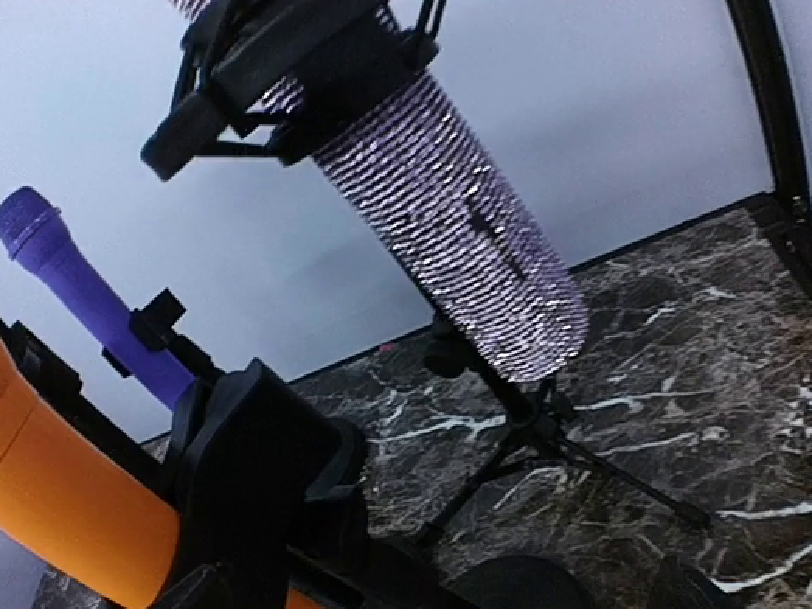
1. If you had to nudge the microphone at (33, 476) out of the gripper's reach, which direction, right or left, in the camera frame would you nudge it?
left
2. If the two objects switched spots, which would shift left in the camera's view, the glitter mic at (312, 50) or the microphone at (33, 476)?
the glitter mic
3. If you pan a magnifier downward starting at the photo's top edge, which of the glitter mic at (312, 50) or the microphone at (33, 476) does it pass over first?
the glitter mic
